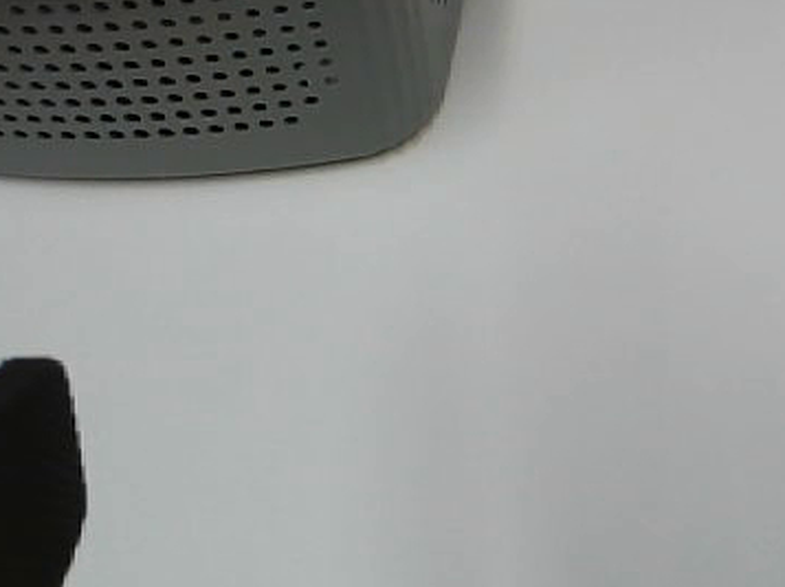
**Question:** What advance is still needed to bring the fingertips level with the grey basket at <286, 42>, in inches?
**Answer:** 11.5in

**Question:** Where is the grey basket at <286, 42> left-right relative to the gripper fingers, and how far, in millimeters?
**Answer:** 74mm to the left

